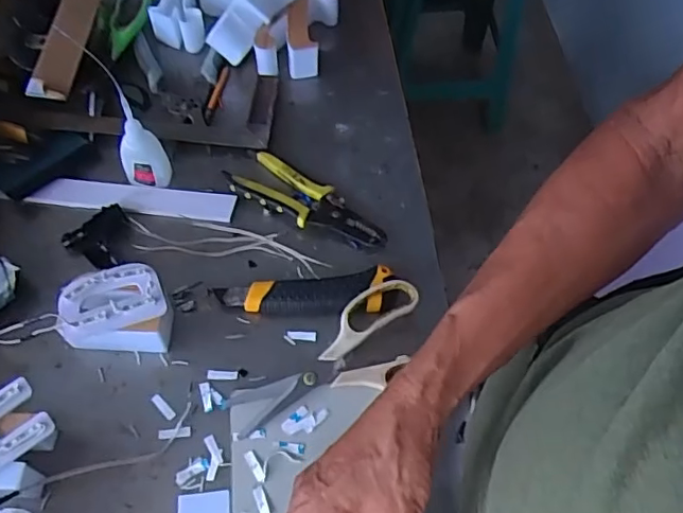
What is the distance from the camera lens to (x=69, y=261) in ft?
1.857

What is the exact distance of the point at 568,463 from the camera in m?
0.270

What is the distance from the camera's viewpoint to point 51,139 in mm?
616

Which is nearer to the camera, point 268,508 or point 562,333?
point 562,333

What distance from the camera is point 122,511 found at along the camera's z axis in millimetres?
455

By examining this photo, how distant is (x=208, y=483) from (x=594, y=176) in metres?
0.356

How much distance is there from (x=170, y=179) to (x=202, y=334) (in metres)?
0.170

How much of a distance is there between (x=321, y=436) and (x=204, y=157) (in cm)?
31.5

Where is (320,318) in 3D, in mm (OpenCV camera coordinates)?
(-19, 56, 545)

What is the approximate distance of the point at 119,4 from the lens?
713 millimetres

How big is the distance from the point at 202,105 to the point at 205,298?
235 millimetres

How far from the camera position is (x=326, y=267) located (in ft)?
1.817

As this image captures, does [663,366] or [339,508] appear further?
[339,508]

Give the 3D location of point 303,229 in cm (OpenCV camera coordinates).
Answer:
(-3.7, -2.6, 58.7)

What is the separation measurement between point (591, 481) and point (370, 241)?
0.350 m

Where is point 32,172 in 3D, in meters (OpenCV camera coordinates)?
(-0.305, -0.083, 0.593)

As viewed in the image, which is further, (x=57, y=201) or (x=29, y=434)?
(x=57, y=201)

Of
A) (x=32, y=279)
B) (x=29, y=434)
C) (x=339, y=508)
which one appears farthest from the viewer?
(x=32, y=279)

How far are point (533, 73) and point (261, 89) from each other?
51.27 inches

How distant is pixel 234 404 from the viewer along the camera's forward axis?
49.1 cm

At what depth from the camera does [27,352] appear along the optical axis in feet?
1.704

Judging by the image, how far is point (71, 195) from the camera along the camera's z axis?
1.958 ft

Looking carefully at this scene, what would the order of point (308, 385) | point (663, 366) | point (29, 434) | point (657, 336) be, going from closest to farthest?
1. point (663, 366)
2. point (657, 336)
3. point (29, 434)
4. point (308, 385)
